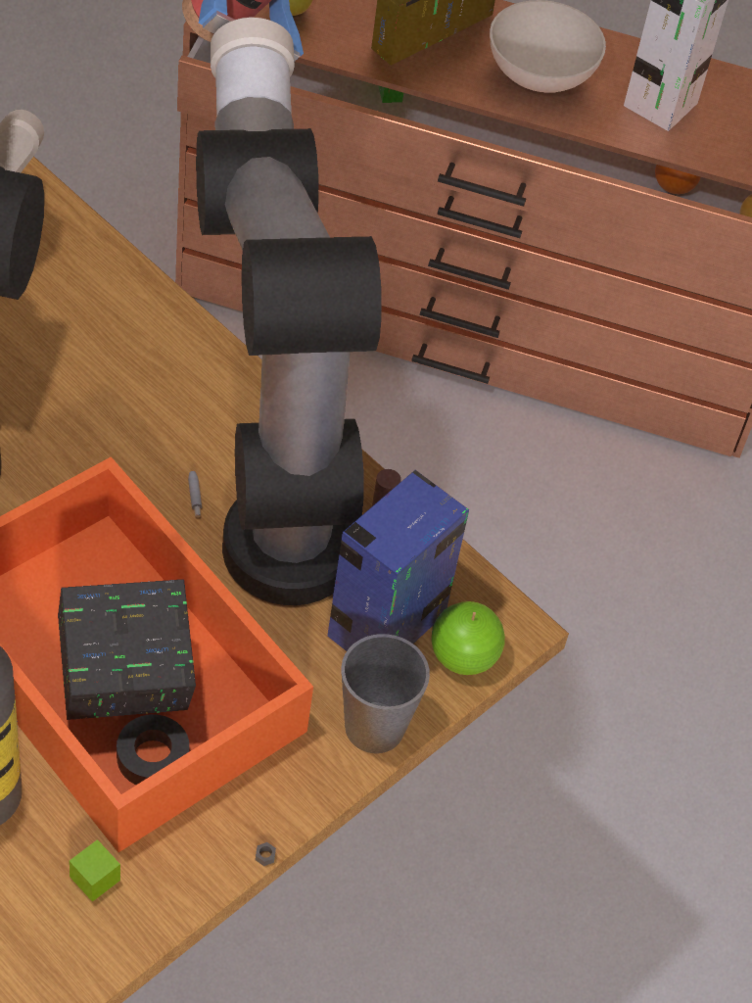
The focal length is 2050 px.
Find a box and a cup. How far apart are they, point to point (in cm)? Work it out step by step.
Box: pixel (125, 648), depth ≈ 170.8 cm
Cup: pixel (381, 683), depth ≈ 179.9 cm
Gap in the image plane ≈ 21.6 cm
Depth gap = 179.9 - 170.8 = 9.1 cm
Total distance = √(gap in the image plane² + depth gap²) = √(21.6² + 9.1²) = 23.4 cm
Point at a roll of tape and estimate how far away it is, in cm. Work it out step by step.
Position in the image: (144, 734)
Edge pixels: (117, 763), (178, 725)
Size in the image = √((178 - 117)² + (763 - 725)²) = 72 px
Real size ≈ 6.2 cm
Distance from the camera = focal length × real size / size in the image = 2050 × 6.2 / 72 = 176.5 cm
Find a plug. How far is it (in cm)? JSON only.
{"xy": [195, 493], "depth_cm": 193.0}
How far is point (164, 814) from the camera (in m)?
1.718
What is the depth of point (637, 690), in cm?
274.3
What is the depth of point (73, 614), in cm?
171.1
